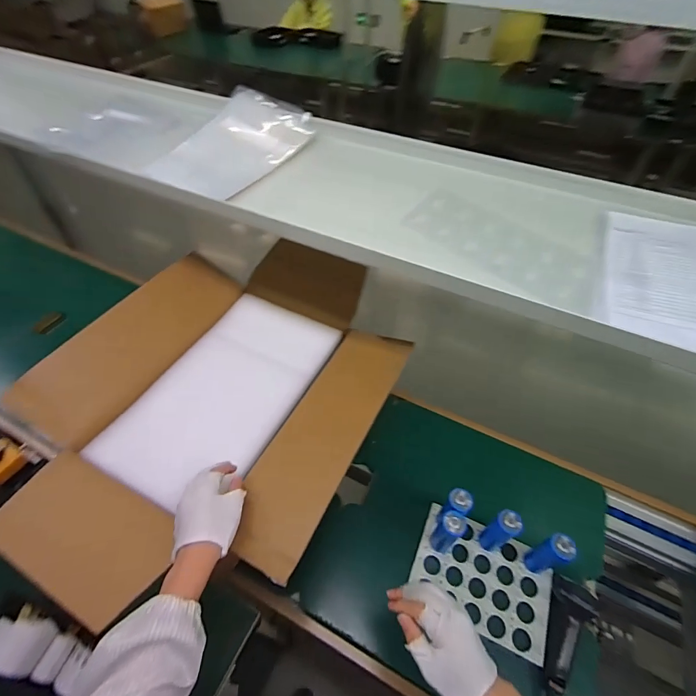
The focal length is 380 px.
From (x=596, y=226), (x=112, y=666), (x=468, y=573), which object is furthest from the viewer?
(x=468, y=573)

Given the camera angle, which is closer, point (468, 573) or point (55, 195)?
point (468, 573)

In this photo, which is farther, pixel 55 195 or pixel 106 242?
pixel 106 242

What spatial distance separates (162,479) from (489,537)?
61.7 centimetres

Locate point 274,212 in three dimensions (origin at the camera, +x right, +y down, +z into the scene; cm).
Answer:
(-10.9, -20.3, 56.2)

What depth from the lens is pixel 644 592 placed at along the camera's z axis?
1026 millimetres

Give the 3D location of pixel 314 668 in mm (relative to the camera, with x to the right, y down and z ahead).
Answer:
(-116, 1118, 1308)

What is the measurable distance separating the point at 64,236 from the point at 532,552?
163.5cm

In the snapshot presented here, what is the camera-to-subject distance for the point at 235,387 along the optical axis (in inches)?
30.94

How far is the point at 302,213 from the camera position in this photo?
0.569 meters

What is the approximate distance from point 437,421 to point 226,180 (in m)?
0.625

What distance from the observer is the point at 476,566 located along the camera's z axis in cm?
71.6

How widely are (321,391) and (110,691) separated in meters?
0.419

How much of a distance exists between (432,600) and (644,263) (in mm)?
489

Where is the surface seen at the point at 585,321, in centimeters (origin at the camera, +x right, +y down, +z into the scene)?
(25.9, -2.9, 40.8)

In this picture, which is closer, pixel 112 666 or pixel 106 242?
pixel 112 666

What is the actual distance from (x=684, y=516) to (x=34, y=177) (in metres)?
1.963

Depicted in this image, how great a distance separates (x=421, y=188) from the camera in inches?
21.90

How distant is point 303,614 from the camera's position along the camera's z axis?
2.284 ft

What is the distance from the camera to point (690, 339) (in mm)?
393

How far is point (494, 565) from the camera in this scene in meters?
0.713

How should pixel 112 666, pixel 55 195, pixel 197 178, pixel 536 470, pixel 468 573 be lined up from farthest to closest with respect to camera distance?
pixel 55 195 → pixel 536 470 → pixel 468 573 → pixel 197 178 → pixel 112 666

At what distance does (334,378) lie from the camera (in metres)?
0.637
